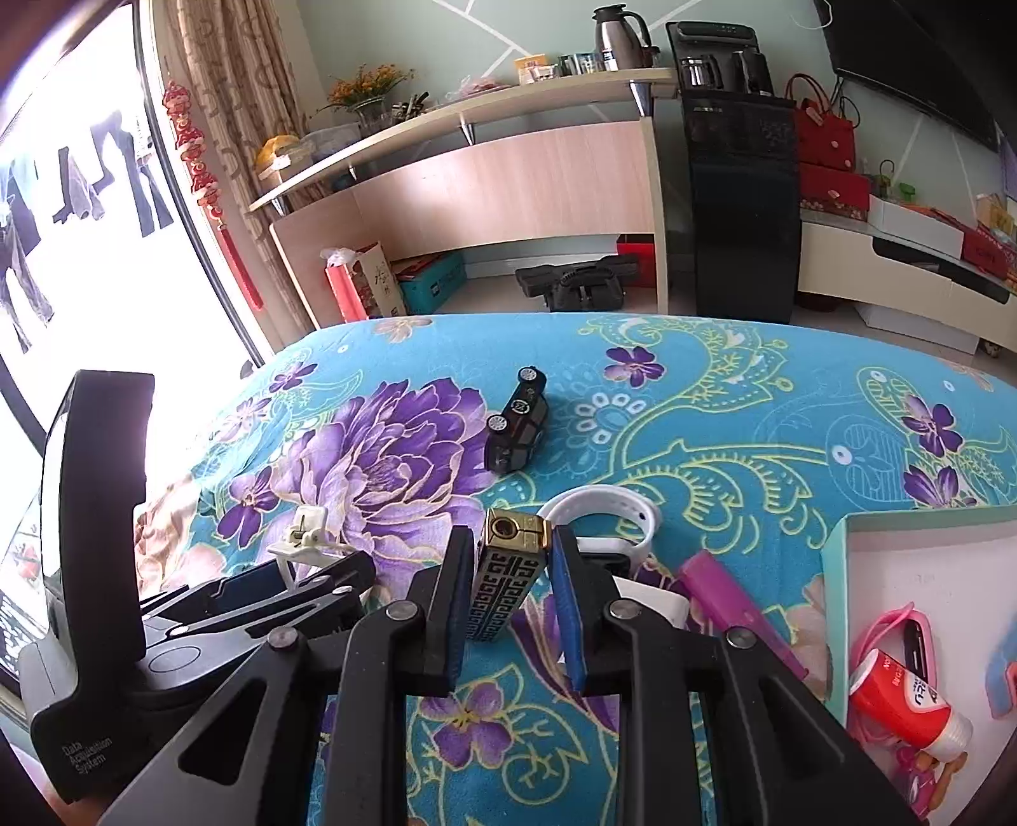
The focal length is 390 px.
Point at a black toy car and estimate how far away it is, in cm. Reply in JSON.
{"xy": [518, 426], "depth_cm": 22.0}
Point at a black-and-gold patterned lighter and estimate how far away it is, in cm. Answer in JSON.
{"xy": [506, 572], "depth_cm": 11.5}
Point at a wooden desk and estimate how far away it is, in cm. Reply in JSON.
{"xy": [509, 172], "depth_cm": 111.9}
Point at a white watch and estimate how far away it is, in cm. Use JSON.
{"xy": [604, 515], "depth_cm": 19.5}
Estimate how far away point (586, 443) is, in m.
0.230
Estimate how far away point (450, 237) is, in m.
1.393
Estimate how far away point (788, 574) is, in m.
0.142
